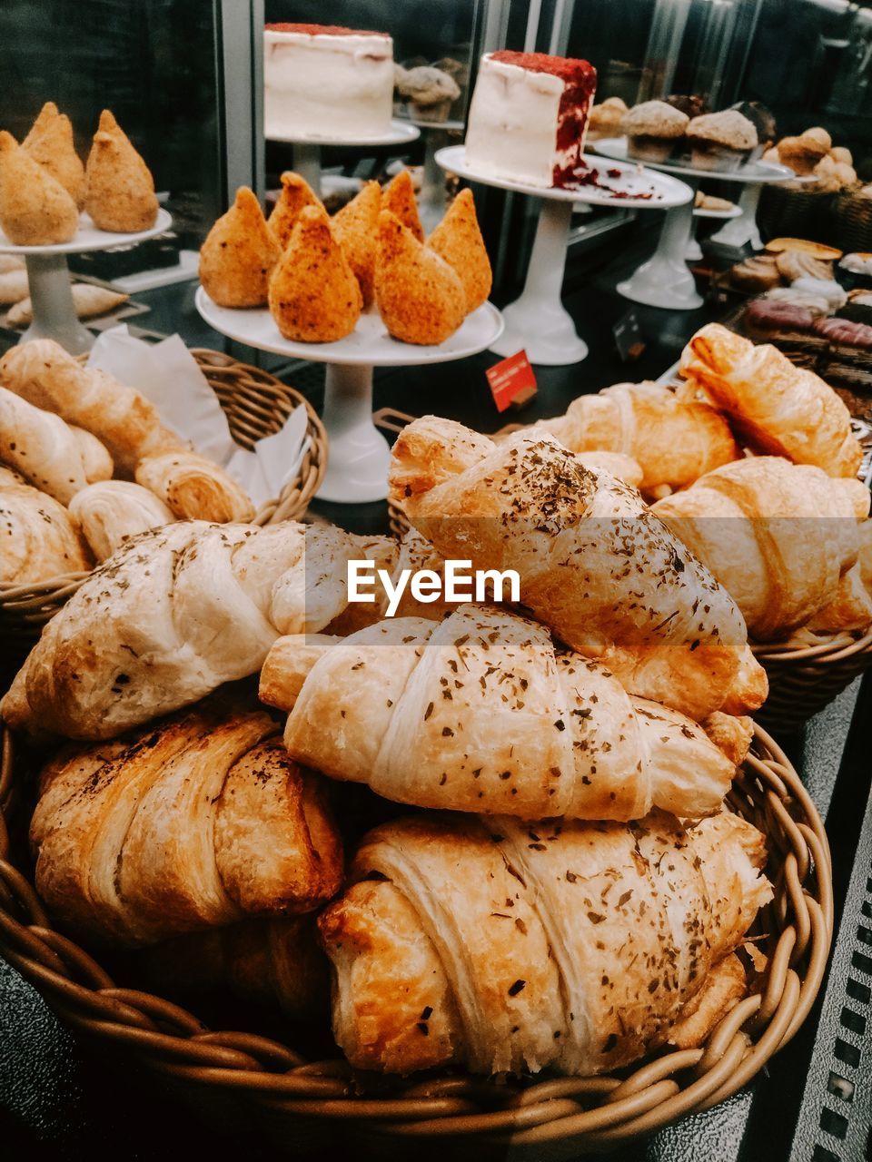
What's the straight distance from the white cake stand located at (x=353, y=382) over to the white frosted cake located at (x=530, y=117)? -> 33.5 cm
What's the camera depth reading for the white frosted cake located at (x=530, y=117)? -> Roughly 97.9 cm.
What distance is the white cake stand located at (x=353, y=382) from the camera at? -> Maybe 82.7 cm.
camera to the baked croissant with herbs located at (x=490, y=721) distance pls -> Looks like 41.7 cm.
